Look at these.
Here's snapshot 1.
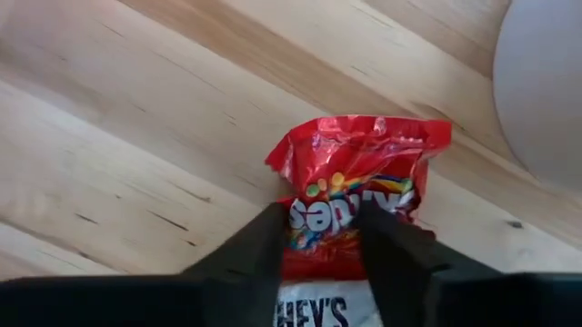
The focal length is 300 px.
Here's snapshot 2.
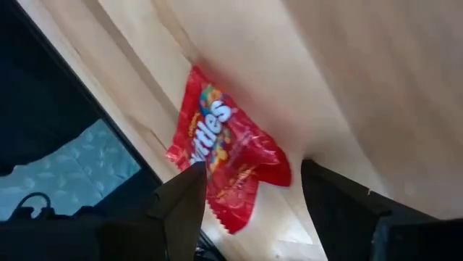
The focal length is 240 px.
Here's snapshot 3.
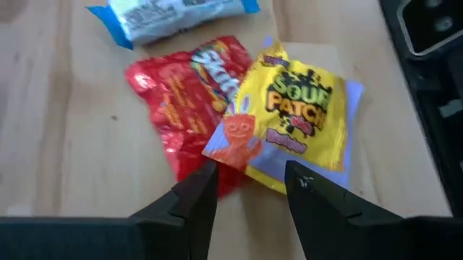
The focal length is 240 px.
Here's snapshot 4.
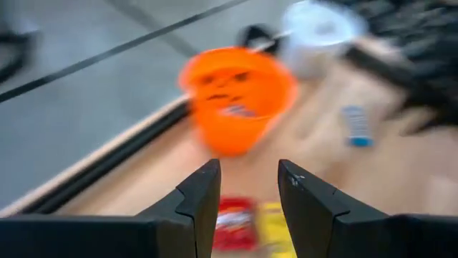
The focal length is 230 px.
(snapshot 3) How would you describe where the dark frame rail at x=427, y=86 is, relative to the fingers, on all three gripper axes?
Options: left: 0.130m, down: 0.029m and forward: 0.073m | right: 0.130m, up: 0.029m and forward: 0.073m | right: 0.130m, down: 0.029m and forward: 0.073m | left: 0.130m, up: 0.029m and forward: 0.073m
right: 0.130m, up: 0.029m and forward: 0.073m
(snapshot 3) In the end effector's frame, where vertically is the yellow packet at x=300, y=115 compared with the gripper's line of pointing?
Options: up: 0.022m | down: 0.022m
up: 0.022m
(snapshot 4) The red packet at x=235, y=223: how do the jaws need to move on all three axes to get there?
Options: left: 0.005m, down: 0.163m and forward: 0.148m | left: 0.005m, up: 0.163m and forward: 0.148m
left: 0.005m, down: 0.163m and forward: 0.148m
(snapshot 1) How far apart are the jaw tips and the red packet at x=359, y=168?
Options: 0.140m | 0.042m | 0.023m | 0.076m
0.023m
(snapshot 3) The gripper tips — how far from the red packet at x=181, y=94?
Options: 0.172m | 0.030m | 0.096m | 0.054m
0.054m
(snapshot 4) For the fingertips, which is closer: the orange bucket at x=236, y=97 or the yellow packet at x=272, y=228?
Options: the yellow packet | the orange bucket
the yellow packet
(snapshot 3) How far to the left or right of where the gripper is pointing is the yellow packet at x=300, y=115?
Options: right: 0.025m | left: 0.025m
right: 0.025m
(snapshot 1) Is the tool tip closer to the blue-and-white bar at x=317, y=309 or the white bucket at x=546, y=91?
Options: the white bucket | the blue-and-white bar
the blue-and-white bar
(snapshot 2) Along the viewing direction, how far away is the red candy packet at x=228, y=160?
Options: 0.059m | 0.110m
0.110m
